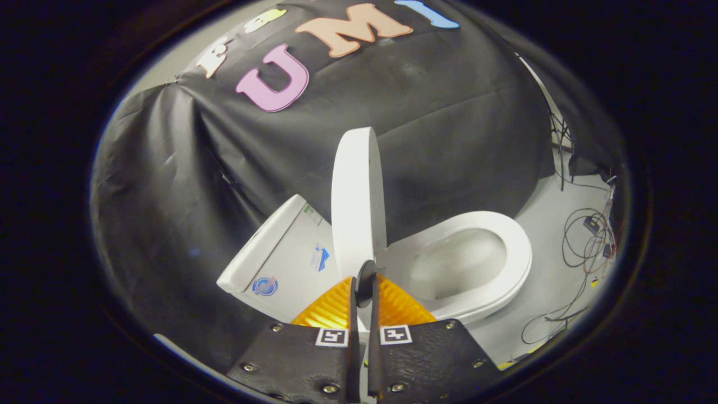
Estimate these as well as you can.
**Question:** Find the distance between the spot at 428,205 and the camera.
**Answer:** roughly 75.3 cm

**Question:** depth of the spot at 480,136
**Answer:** roughly 54.8 cm

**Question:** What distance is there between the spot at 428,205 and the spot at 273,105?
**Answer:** roughly 81.7 cm

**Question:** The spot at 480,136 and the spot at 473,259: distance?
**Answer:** roughly 51.4 cm

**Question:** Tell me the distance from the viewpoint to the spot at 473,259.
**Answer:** roughly 43.3 cm

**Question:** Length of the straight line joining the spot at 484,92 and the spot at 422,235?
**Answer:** roughly 66.0 cm

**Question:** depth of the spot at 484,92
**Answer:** roughly 43.5 cm

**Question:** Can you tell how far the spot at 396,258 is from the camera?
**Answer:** roughly 49.7 cm

